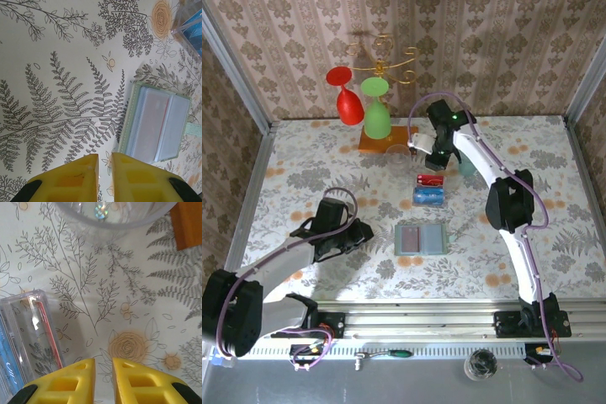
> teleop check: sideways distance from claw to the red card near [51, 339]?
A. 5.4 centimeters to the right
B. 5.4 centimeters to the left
B
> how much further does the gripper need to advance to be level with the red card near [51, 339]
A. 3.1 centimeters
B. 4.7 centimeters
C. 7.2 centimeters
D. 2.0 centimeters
C
